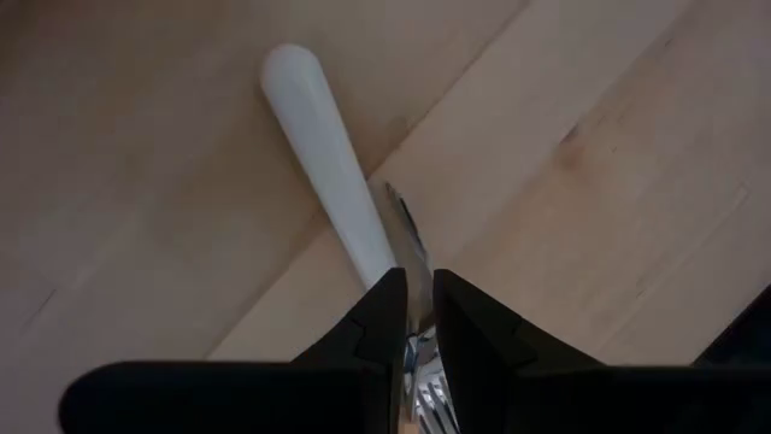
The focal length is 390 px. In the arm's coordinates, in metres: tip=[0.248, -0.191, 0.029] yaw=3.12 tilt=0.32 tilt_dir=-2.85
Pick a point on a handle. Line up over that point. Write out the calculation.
Handle: at (322, 152)
Going straight down, the gripper lands at: (388, 252)
Gap right in the picture ~ -0.022 m
Gap up in the picture ~ 0.037 m
Picture right, in the arm's axes = (cos(yaw), sin(yaw)) = (cos(3.12), sin(3.12)) = (-1.000, 0.022)
Picture up, in the arm's axes = (-sin(yaw), cos(yaw)) = (-0.022, -1.000)
Move = gap right * picture right + gap up * picture up = -0.022 * (-1.000, 0.022) + 0.037 * (-0.022, -1.000) = (0.021, -0.037) m
New position = tip + move = (0.248, -0.191) + (0.021, -0.037) = (0.269, -0.228) m
Distance to move = sqrt(0.021**2 + (-0.037)**2) = 0.043 m
Lined up already (within 0.02 m)? 0.043 >= 0.02, so no
